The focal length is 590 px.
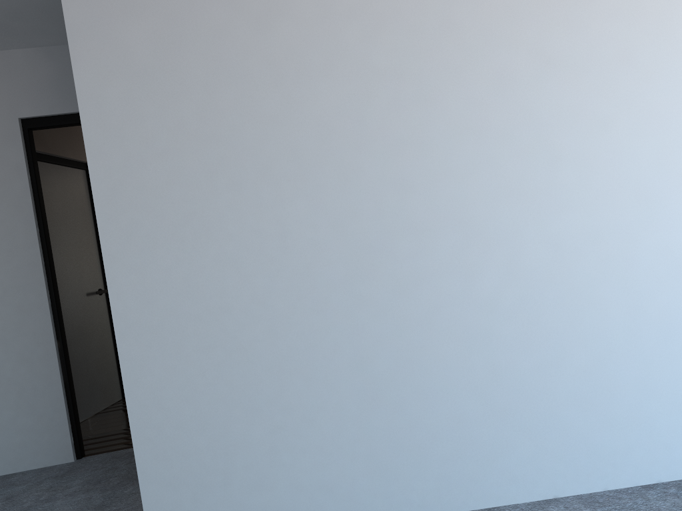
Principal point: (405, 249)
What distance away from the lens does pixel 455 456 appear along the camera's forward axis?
2203 millimetres

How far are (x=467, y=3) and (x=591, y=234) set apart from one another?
38.2 inches

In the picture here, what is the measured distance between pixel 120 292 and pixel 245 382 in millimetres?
572

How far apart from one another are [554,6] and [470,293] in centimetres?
110

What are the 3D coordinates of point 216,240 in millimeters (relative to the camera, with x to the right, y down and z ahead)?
(-702, -34, 2181)

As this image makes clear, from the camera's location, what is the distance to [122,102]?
2167 millimetres

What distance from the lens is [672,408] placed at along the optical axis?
220 centimetres

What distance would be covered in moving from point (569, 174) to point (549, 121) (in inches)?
8.3

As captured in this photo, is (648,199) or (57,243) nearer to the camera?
(648,199)

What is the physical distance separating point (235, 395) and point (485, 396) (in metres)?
0.94

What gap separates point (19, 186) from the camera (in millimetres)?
3496

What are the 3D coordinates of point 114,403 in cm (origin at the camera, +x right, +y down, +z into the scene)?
(-249, 132, 502)

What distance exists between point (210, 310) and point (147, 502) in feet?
2.50

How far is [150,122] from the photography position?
217cm

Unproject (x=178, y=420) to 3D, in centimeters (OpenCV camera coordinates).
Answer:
(-85, 64, 220)

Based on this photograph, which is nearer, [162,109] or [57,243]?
[162,109]

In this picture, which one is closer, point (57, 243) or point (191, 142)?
point (191, 142)

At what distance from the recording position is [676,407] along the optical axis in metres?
2.20

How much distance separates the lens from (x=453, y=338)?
2.19 meters

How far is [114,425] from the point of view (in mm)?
4271

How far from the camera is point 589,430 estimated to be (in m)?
2.20
